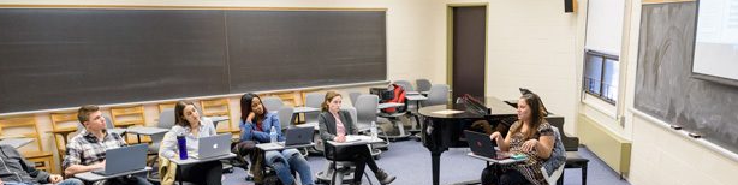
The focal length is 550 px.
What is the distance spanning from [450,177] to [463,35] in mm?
3535

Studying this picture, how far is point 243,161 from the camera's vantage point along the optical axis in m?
5.08

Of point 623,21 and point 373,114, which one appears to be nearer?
point 623,21

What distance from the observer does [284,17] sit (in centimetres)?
769

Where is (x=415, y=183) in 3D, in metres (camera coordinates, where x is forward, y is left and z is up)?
(5.63, -0.48, -0.93)

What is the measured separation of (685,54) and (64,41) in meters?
6.25

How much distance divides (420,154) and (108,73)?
381cm

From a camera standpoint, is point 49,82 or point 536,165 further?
point 49,82

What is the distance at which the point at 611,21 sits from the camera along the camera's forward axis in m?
5.87

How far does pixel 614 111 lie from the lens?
19.2ft

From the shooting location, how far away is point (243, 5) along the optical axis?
7378mm

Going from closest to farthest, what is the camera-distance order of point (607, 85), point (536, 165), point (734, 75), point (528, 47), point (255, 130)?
point (734, 75) < point (536, 165) < point (255, 130) < point (607, 85) < point (528, 47)

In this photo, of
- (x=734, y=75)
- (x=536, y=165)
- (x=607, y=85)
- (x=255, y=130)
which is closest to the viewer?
(x=734, y=75)

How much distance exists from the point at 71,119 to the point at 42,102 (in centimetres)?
33

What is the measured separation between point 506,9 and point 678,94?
3771mm

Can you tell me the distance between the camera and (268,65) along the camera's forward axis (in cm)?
771

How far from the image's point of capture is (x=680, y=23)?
167 inches

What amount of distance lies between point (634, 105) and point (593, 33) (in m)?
1.45

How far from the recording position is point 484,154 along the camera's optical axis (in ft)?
13.1

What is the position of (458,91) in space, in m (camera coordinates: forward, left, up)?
(9.05, -1.49, 0.01)

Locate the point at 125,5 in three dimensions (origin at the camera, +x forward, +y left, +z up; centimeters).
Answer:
(661, 279, 100)

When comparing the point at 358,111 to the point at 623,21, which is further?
the point at 358,111

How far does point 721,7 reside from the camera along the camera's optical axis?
348 centimetres
